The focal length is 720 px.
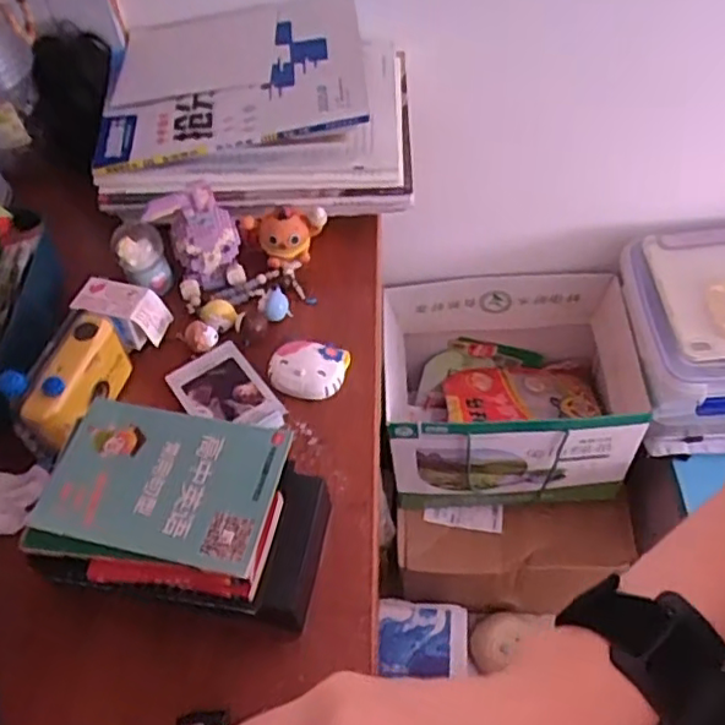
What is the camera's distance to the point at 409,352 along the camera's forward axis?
124.1 centimetres

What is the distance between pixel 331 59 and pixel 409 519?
75.1cm

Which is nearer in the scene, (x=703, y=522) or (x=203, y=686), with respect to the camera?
(x=703, y=522)

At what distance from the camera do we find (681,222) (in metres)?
0.981

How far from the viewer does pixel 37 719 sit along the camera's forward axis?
46.8cm

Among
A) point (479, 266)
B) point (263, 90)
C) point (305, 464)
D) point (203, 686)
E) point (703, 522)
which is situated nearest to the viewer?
point (703, 522)

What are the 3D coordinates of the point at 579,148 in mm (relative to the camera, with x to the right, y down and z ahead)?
(251, -247, 832)

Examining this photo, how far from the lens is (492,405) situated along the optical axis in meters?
1.155

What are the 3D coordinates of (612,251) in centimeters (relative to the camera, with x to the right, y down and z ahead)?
(35.9, -15.9, 103.3)

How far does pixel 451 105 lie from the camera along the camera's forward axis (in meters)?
0.817

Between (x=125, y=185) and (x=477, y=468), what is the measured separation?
63.0 cm

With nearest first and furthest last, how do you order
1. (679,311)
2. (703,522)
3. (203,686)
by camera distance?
(703,522) → (203,686) → (679,311)

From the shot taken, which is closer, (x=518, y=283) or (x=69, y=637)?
(x=69, y=637)

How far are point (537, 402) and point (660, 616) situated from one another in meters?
0.936

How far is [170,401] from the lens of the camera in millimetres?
606

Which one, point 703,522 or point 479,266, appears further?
point 479,266

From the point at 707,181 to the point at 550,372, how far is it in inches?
17.02

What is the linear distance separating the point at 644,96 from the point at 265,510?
0.569m

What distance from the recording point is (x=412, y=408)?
1.235 meters

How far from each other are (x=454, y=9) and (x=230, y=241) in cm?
29.4

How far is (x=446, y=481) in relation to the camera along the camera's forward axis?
109.9 cm

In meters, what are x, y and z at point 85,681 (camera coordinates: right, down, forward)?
(-0.187, 0.215, 0.486)

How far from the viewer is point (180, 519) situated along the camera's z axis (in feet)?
1.458
